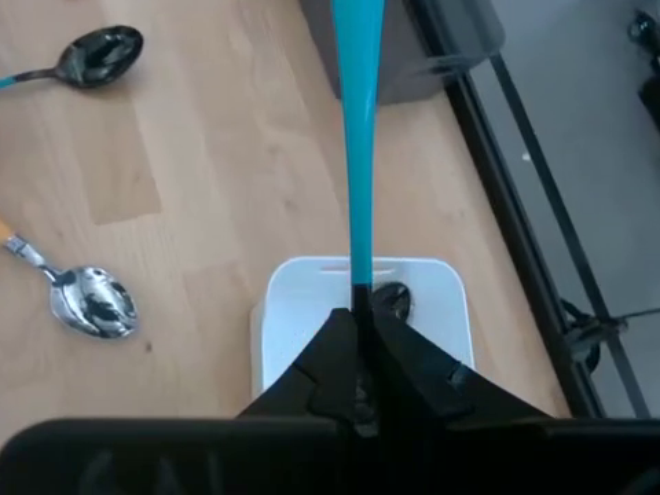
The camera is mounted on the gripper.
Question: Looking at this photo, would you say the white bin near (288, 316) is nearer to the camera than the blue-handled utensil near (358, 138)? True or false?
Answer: false

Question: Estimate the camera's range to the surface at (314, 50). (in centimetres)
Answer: 41.2 centimetres

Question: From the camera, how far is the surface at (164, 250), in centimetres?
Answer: 31.8 centimetres

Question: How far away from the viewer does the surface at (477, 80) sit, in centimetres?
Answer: 46.2 centimetres

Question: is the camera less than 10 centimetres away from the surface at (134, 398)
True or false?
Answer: false

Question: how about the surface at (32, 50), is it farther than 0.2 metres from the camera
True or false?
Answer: true

